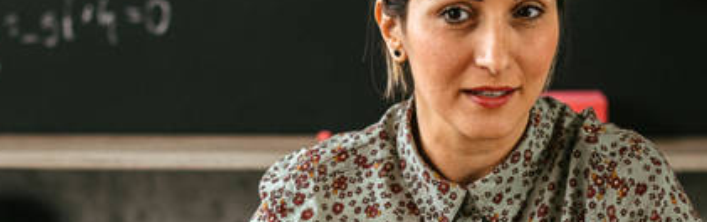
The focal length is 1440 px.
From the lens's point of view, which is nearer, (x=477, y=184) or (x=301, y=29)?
(x=477, y=184)

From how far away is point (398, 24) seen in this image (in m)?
1.46

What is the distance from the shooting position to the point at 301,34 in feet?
8.82

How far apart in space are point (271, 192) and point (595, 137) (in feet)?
1.11

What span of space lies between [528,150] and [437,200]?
0.10 m

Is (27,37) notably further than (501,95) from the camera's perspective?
Yes

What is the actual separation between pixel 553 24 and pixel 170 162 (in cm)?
118

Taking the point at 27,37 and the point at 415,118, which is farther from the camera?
the point at 27,37

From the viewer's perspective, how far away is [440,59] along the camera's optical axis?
1.39m

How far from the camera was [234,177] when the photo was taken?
2.82 metres

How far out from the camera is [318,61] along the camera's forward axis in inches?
106

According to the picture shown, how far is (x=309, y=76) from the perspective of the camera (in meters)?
2.70

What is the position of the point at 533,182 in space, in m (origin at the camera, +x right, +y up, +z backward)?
(0.18, -0.07, -1.48)

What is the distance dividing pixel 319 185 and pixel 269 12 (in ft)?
3.97

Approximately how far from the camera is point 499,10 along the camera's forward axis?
4.52ft

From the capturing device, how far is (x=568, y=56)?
8.66 feet

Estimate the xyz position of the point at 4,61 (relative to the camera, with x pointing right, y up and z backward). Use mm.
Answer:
(-664, 94, -2702)

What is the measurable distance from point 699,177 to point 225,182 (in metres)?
0.89

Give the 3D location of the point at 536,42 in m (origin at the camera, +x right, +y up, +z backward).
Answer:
(0.17, 0.06, -1.39)

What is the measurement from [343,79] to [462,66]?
1.31 m

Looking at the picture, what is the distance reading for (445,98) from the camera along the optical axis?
4.61 ft
